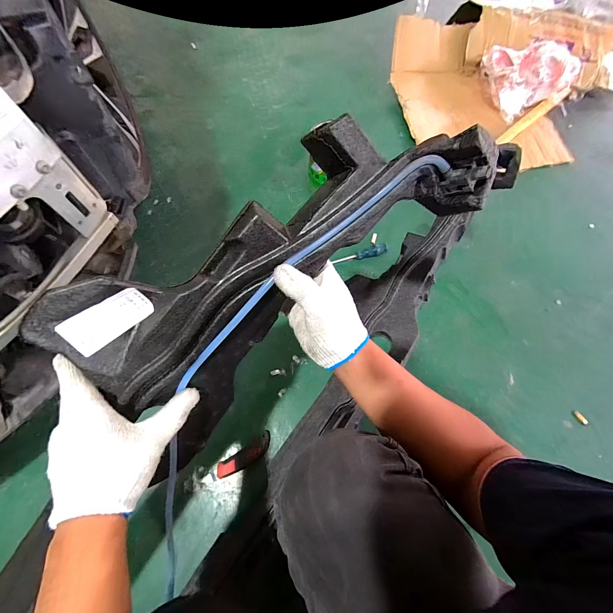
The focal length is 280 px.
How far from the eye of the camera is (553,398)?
69.2cm

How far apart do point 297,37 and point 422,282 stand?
1.29 metres

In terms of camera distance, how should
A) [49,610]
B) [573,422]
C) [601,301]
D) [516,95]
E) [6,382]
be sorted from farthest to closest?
[516,95], [601,301], [573,422], [6,382], [49,610]

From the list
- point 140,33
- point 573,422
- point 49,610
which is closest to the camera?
point 49,610

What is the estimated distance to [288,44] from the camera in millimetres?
1204

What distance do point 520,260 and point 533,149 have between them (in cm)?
50.3

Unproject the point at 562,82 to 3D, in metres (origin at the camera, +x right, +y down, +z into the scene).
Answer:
(0.895, -0.784, 0.987)

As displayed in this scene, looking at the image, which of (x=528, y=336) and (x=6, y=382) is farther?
(x=528, y=336)

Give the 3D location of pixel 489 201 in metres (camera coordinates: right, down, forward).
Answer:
(0.626, -0.358, 0.963)

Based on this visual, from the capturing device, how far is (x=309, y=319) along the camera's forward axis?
0.32 meters

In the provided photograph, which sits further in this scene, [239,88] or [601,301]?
[239,88]

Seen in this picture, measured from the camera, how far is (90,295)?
0.27 metres

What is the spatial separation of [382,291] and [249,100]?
0.94 meters

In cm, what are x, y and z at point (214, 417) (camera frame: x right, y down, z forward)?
(-12.1, 14.7, 37.2)

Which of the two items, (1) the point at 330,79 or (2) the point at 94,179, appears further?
(1) the point at 330,79

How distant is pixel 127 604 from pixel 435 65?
155.4cm

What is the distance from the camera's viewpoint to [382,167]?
283 mm

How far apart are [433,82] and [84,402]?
4.674 feet

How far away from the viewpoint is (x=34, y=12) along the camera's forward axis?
407 mm

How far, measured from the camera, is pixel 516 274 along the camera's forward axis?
821 millimetres

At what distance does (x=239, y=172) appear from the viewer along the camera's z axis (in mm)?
941

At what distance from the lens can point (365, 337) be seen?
331mm

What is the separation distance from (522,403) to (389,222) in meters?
0.59
